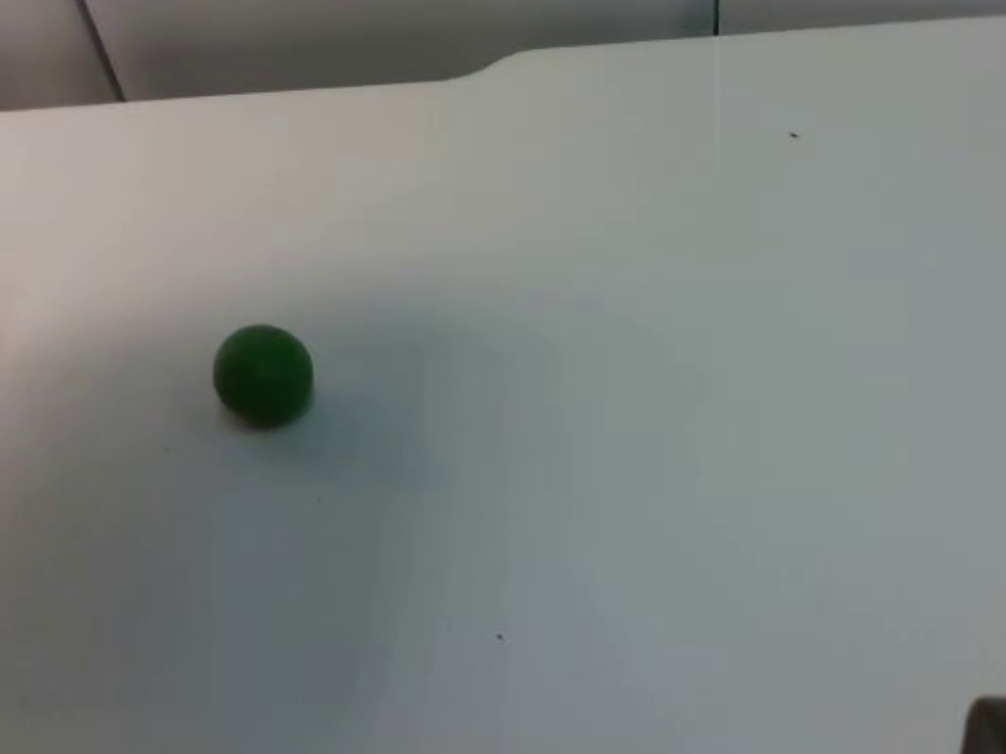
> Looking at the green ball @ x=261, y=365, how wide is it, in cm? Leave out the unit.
4.1
